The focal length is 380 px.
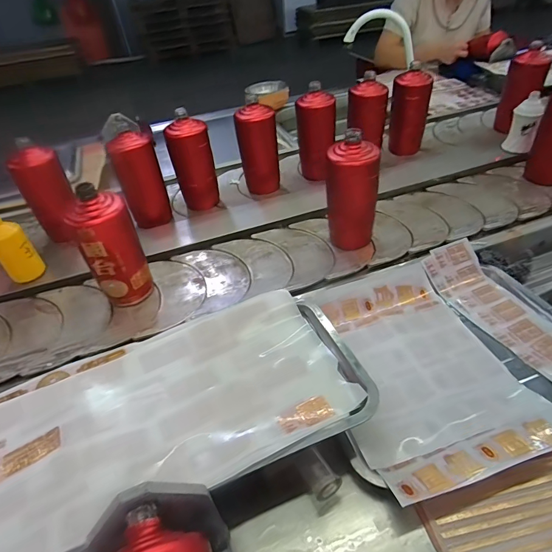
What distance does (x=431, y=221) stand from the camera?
734mm

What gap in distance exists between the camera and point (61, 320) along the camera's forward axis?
611 mm

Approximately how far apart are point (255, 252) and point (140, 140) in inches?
11.41

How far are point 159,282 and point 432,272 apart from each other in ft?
1.467

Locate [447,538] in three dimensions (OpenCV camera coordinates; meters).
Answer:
(0.158, 0.243, 0.354)

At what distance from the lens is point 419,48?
4.752 ft

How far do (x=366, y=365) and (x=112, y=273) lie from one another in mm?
381

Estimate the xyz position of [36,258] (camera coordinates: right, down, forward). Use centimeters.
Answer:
(-40.9, -3.1, 65.4)

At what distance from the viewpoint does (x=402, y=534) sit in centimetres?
36.4

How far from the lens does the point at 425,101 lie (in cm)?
82.8

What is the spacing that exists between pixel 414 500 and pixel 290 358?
19.6cm

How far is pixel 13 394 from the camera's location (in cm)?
45.6

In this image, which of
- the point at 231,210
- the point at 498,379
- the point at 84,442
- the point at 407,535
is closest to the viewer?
the point at 407,535

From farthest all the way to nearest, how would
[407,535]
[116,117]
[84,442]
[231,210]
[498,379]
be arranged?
[116,117] → [231,210] → [498,379] → [84,442] → [407,535]

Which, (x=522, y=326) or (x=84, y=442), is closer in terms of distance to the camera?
(x=84, y=442)

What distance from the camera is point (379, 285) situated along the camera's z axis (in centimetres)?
59.1

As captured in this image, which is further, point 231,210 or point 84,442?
point 231,210

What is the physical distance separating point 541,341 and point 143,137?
71.2cm

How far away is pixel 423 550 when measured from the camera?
350 mm

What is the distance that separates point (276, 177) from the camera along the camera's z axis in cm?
86.1

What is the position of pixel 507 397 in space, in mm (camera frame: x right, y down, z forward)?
(271, 143, 449)

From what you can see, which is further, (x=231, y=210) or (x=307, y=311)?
(x=231, y=210)

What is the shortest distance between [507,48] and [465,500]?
1.342 metres
